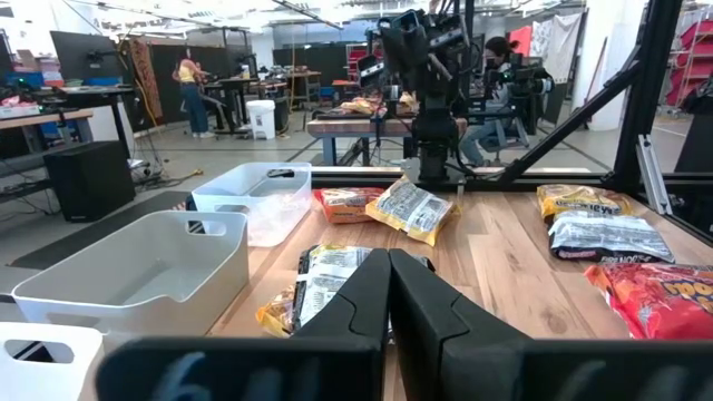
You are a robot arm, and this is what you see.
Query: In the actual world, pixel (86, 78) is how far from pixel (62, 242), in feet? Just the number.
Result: 6.7
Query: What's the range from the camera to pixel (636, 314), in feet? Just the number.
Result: 1.1
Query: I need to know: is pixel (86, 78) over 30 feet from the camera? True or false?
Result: false
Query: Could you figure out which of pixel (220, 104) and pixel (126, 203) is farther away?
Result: pixel (220, 104)
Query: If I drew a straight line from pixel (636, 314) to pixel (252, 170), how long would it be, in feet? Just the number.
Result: 2.0
